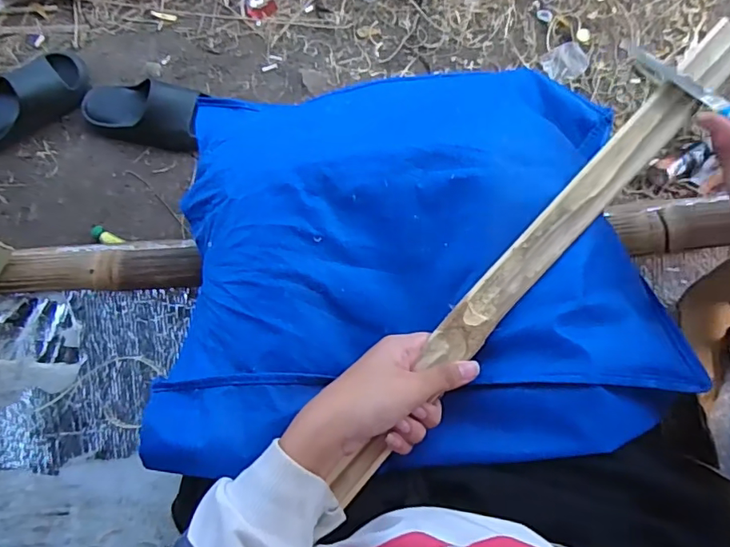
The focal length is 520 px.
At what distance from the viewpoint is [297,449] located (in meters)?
0.335

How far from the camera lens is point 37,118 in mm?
1044

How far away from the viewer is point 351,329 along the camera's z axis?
407 millimetres

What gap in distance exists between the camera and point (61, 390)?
1.683 feet

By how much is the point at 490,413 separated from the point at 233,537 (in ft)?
0.643

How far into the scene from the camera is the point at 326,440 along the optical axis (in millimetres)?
339

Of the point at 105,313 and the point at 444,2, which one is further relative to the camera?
the point at 444,2

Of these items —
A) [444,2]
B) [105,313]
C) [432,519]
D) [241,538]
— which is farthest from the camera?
[444,2]

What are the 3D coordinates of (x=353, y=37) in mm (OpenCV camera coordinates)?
(-27, -508, 1127)

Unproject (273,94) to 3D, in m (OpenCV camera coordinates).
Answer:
(-0.194, -0.374, 1.082)

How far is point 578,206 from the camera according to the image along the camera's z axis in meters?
0.401

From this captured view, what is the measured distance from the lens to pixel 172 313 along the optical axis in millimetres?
513

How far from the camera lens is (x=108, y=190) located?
1046mm

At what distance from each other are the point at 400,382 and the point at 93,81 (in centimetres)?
103.5

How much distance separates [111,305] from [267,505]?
295 millimetres

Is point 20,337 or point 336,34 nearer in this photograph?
point 20,337

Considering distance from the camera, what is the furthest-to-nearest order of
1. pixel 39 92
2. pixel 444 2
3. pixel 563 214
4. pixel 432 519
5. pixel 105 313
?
pixel 444 2 → pixel 39 92 → pixel 105 313 → pixel 563 214 → pixel 432 519

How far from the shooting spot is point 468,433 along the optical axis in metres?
0.385

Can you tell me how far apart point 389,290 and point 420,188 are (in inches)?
3.30

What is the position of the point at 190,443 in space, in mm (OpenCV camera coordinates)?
(-127, 123, 365)

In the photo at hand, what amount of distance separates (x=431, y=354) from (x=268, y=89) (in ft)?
2.829

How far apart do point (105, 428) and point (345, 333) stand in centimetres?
29.5

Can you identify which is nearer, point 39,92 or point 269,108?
point 269,108
